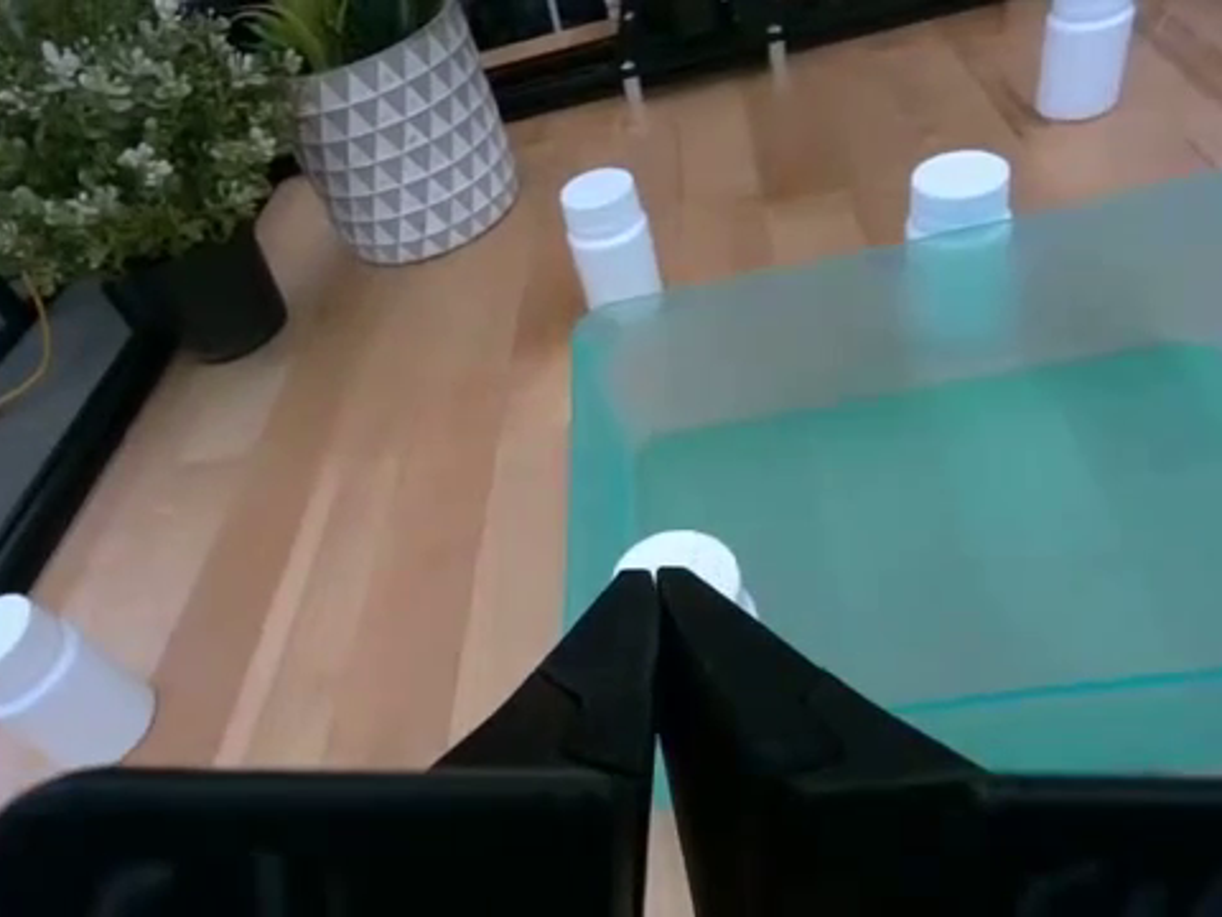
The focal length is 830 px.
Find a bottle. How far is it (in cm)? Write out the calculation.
Pixel: (1067, 100)
Endpoints: (1042, 53), (1123, 64)
Size in pixels = √((1123 - 1042)² + (64 - 53)²) = 82 px
Actual size ≈ 4.1 cm
Distance from the camera = focal length · actual size / size in pixels = 830 · 4.1 / 82 = 41.5 cm
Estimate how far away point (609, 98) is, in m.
0.652
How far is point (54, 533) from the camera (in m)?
0.430
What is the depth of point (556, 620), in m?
0.312
